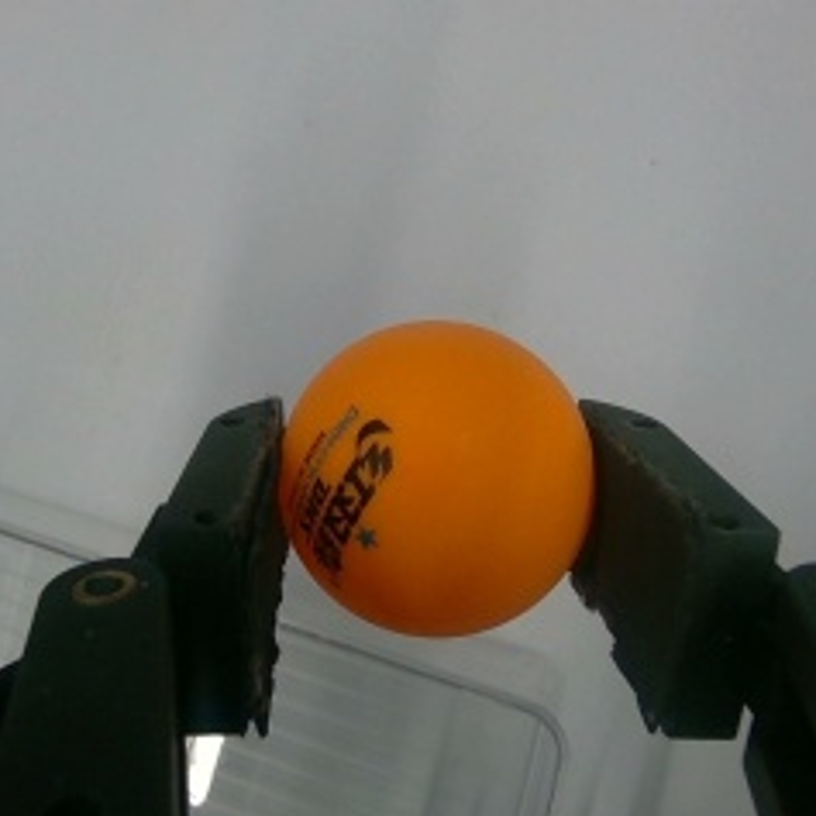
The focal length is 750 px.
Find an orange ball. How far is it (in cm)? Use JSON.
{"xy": [438, 456], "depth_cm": 7.4}
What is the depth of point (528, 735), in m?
0.243
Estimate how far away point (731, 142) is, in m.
0.248
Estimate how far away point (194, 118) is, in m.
0.303
